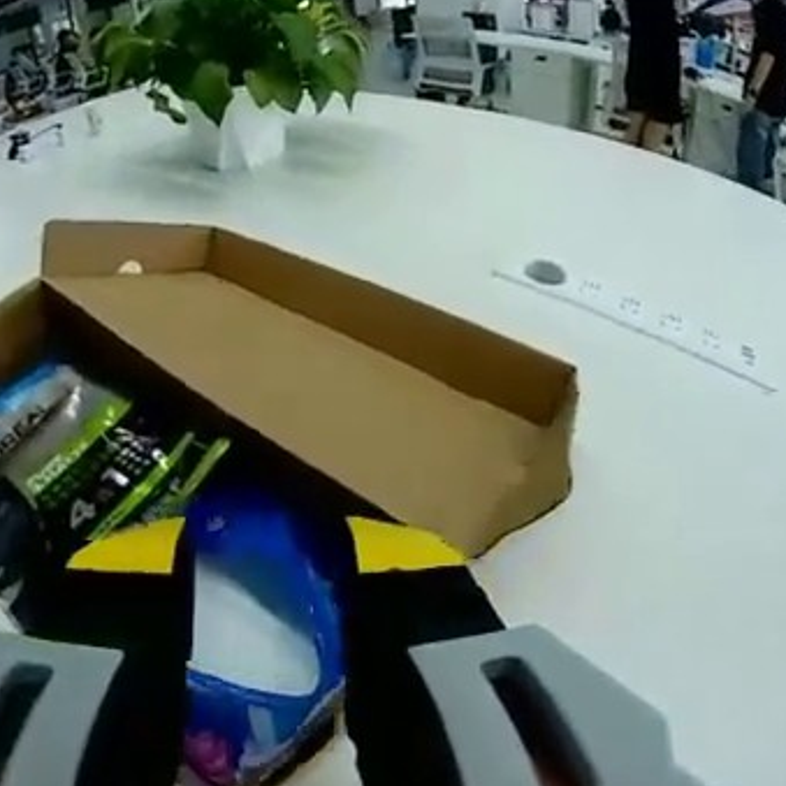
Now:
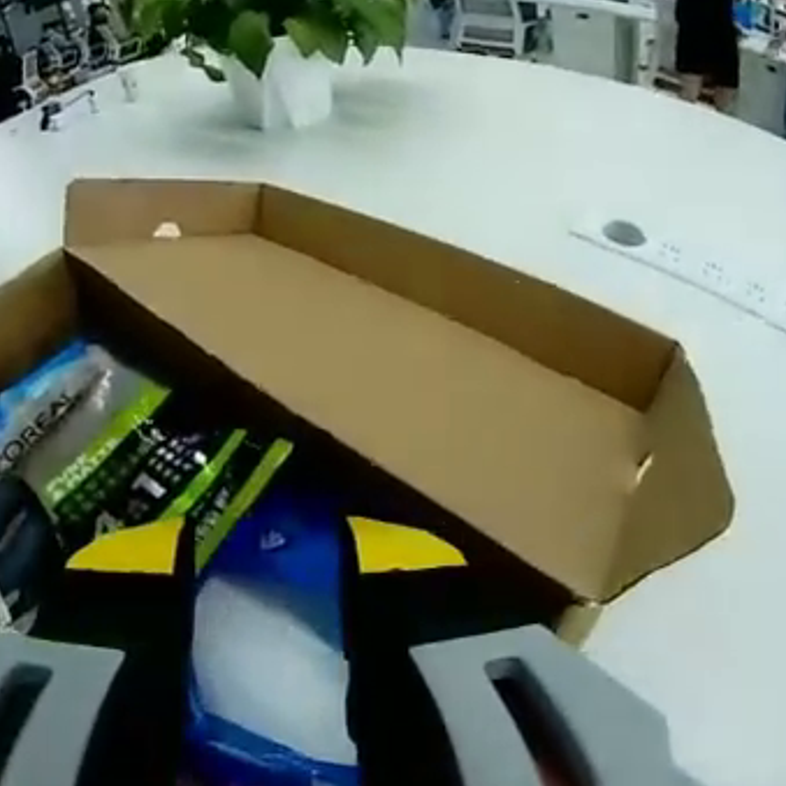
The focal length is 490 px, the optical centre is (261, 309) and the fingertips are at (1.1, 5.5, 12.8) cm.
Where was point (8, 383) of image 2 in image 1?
out of view
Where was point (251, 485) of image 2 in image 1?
[197, 473]
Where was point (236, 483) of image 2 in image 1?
[186, 473]
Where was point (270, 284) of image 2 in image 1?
[218, 315]
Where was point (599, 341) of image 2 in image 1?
[504, 368]
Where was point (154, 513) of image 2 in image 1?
[118, 498]
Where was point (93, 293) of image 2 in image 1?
[66, 319]
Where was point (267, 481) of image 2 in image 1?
[209, 469]
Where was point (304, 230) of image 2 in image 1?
[249, 269]
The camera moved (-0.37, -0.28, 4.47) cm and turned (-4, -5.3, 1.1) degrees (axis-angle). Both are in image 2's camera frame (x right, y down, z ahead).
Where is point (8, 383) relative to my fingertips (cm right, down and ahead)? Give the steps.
Same point in image 1: out of view, so can't triangulate
Estimated depth ~ 26.4 cm
Right of the camera ~ -15.2 cm
Down from the camera ~ 4.5 cm
Offset = (right, down, depth) - fingertips = (-15.2, 4.5, 26.4) - (1.1, 5.5, 12.8) = (-16.3, -1.0, 13.6) cm
Between the fingers? no
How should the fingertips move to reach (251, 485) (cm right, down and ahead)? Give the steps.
Same point in image 1: (197, 473)
Lens distortion: small
Corrected for the turn = (197, 473) rotated by (4, 5.3, -1.1) degrees = (246, 435)
Disparity in y = 435 - 485 = -50 px
Pixels from centre = 435 - 309 = 126 px
Depth = (focal length * move down - pixels from centre * move ahead) / disparity = (490 * (-0.28) - 126 * 4.47) / (-50) = (-137.2 - 563.22) / (-50) = -700.42 / (-50) = 14.0 cm
Right of the camera ~ -0.3 cm
Down from the camera ~ 5.3 cm
Offset = (right, down, depth) - fingertips = (-0.3, 5.3, 14.0) - (1.1, 5.5, 12.8) = (-1.4, -0.2, 1.2) cm
Between the fingers? maybe
